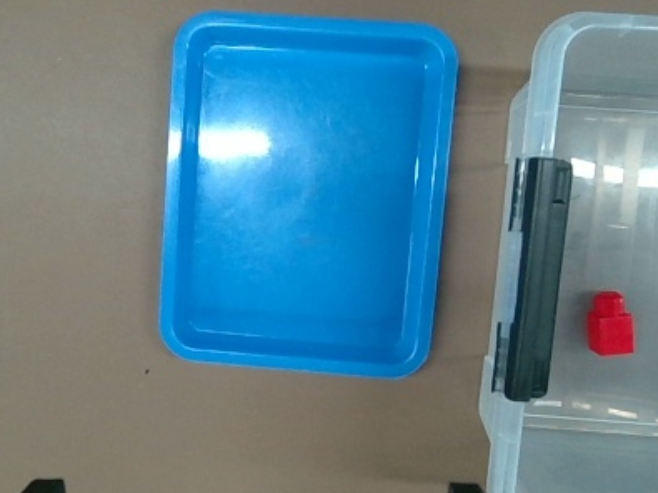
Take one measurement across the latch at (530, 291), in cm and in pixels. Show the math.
Actual span ≈ 17.9 cm
Edges: (519, 402), (545, 157)
Apparent span = √((545 - 519)² + (402 - 157)²) = 246 px
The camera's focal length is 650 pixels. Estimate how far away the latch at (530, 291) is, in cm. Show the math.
Depth = focal length × actual span / apparent span = 650 × 17.9 / 246 = 47.3 cm
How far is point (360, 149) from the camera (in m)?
0.627
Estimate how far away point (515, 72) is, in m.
0.608
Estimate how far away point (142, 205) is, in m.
0.644
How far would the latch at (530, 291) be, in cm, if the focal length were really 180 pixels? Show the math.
Depth = focal length × actual span / apparent span = 180 × 17.9 / 246 = 13.1 cm
